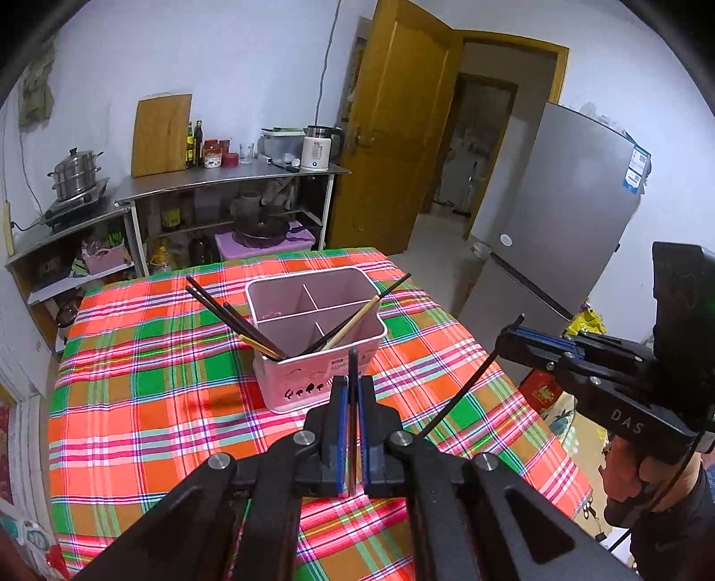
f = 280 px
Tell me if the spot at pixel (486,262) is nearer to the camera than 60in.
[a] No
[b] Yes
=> [b]
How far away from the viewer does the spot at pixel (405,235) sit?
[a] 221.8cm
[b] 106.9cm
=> [a]
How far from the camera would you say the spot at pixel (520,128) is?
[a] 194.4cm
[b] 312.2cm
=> [a]
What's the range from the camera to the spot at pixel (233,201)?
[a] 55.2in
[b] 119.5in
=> [a]
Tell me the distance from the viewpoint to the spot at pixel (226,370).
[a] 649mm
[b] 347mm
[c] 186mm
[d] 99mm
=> [b]
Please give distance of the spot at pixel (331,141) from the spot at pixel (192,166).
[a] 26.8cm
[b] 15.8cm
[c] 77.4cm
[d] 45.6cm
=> [c]
